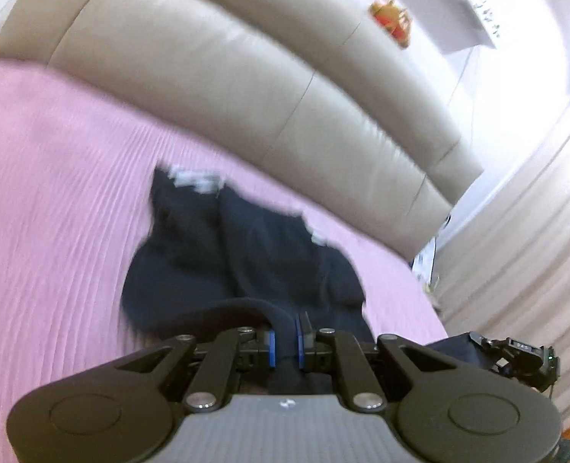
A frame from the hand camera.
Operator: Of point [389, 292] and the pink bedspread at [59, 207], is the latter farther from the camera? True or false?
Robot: false
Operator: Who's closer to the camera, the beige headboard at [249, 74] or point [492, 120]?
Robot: the beige headboard at [249, 74]
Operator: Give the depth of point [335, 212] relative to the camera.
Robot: 98.4 cm
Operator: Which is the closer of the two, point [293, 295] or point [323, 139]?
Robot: point [293, 295]
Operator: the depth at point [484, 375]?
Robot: 5.6 cm
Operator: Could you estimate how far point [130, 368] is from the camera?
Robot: 6.7 cm
